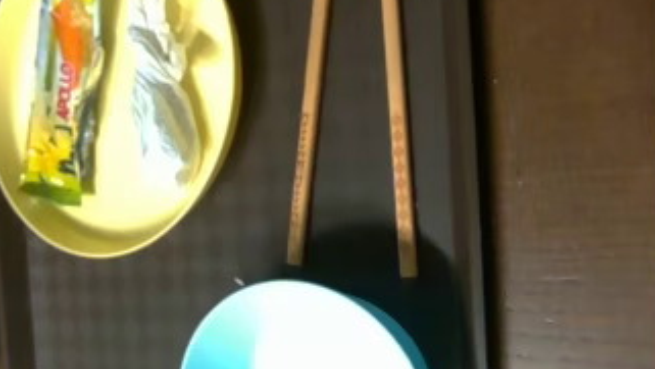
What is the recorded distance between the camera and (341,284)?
0.312 meters

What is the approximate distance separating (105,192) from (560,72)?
24.7 cm

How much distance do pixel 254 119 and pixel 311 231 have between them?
0.211ft

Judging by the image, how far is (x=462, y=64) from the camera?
29.0 centimetres

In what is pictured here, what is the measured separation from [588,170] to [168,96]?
0.646 feet

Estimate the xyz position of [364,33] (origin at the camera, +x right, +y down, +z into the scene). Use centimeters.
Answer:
(1.6, -6.8, 31.1)

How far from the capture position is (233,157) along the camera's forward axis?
340 millimetres

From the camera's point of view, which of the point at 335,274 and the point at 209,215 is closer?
the point at 335,274

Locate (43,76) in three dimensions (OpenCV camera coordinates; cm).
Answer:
(-16.8, -6.4, 38.7)

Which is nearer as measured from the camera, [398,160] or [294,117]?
[398,160]

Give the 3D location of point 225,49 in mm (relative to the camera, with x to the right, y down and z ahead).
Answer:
(-51, -67, 336)

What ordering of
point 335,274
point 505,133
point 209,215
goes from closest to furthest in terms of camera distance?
point 505,133, point 335,274, point 209,215

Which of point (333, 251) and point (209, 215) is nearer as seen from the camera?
point (333, 251)

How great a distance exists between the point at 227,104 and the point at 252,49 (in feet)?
0.111

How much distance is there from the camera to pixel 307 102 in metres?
0.319

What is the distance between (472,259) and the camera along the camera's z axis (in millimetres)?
285

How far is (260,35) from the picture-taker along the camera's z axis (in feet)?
1.100

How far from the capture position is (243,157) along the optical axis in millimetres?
337

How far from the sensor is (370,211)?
307 millimetres

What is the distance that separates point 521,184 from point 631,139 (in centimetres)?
4.4

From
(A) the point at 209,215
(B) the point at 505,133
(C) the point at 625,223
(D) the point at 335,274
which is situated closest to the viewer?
(C) the point at 625,223

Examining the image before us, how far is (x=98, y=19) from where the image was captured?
0.369 metres

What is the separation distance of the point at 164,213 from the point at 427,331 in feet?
0.506
